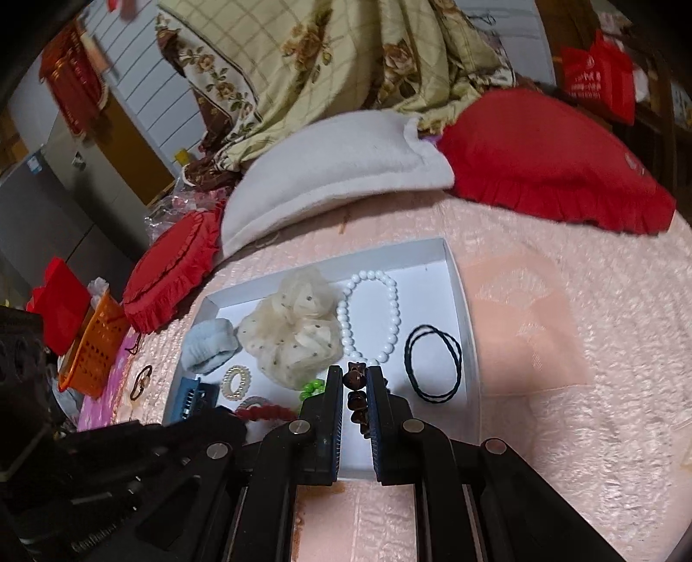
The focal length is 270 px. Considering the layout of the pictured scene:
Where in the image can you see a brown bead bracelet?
(356,391)

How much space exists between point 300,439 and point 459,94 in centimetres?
96.9

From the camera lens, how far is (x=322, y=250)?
35.9cm

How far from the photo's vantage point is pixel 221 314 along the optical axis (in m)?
0.371

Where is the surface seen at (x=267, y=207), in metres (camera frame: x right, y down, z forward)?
(-0.122, -0.151, 0.369)

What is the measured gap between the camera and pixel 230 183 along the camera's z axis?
0.776m

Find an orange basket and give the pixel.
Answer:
(93, 350)

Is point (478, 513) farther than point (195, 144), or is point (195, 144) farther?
point (195, 144)

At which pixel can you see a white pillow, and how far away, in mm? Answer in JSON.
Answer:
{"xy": [337, 173], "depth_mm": 318}

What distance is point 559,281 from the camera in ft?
0.644

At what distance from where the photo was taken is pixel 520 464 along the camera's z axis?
5.5 centimetres

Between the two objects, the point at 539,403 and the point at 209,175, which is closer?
the point at 539,403

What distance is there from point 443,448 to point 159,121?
1466 millimetres

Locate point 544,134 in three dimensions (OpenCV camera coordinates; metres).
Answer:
(0.256, -0.225, 0.220)

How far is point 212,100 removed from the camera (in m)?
0.636

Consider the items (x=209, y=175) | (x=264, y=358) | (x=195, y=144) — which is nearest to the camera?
(x=264, y=358)

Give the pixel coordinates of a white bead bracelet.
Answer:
(372,316)

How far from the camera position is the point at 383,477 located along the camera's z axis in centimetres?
6.5

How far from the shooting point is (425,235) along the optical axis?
0.978 ft

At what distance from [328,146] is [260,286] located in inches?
8.77

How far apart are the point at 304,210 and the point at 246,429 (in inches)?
11.73
